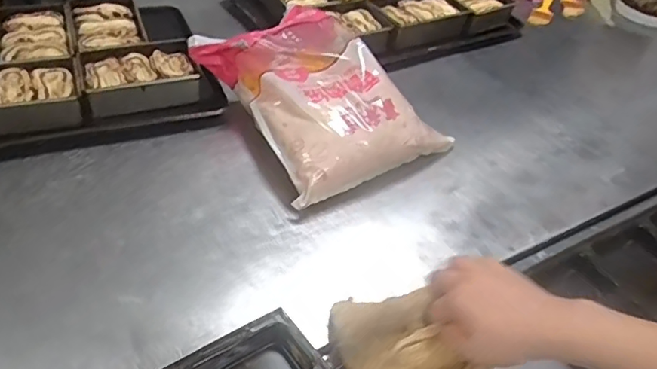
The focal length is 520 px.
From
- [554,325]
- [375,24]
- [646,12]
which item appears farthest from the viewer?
[646,12]

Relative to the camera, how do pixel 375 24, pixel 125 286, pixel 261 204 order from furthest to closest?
pixel 375 24 → pixel 261 204 → pixel 125 286

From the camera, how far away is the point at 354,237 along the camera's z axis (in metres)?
0.751

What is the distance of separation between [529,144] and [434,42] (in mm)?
323

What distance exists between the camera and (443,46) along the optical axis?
111.3 centimetres

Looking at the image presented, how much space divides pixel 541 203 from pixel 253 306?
0.501 metres

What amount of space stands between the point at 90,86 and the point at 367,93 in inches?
17.57

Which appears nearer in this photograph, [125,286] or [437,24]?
[125,286]

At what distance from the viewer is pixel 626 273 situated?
75.4 centimetres

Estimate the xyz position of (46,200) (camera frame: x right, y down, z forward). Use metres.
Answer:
(-0.402, 0.023, 0.717)

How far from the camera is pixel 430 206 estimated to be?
0.812 m

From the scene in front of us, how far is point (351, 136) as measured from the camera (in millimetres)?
782

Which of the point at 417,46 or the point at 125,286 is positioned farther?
the point at 417,46

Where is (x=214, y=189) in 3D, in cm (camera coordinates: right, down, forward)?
(-17.3, 0.8, 78.2)

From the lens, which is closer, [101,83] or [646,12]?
[101,83]

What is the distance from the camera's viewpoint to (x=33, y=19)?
3.121ft

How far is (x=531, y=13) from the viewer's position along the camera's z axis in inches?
49.96

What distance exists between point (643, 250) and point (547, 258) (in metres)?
0.154

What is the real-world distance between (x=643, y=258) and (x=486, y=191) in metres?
0.234

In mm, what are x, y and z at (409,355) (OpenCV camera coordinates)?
(73, 157, 479)

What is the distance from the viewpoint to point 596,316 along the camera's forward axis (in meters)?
0.404

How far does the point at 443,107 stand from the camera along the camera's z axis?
993 mm

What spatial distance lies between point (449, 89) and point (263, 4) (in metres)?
0.443
